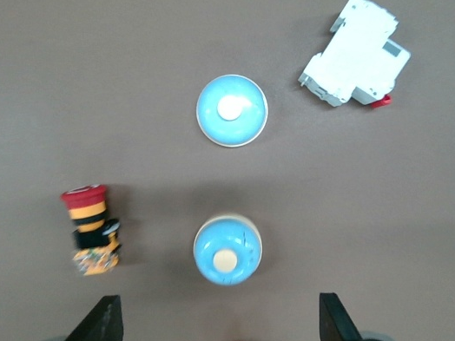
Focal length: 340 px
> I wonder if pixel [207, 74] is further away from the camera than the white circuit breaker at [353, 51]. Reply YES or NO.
YES
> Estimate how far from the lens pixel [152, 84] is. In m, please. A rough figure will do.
about 0.31 metres
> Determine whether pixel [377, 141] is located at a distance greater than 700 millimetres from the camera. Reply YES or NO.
NO
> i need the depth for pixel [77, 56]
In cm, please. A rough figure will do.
about 32 centimetres
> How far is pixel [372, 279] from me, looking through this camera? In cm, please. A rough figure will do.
about 31 centimetres
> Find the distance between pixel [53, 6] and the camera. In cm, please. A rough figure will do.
about 31 centimetres
